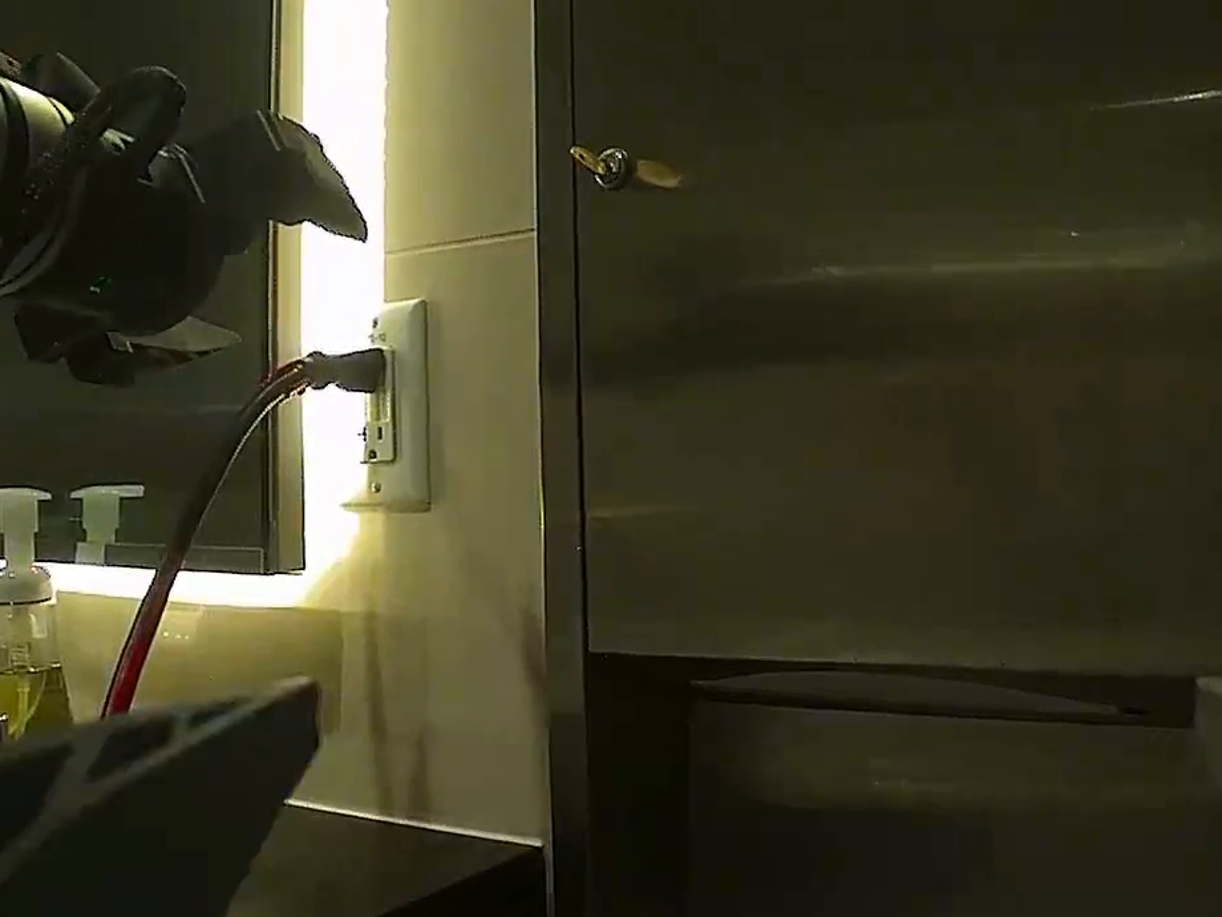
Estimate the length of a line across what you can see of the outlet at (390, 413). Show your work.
True size: about 11.7 cm
Edges: (390, 305), (390, 509)
Size in pixels = 509 - 305 = 204 px
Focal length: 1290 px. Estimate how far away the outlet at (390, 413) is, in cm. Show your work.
Depth = focal length * true size / size in pixels = 1290 * 11.7 / 204 = 74.0 cm
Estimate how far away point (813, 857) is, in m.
0.679
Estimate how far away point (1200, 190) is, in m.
0.529
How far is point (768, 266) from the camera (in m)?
0.627
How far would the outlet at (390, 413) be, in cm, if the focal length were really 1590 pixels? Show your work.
Depth = focal length * true size / size in pixels = 1590 * 11.7 / 204 = 91.2 cm
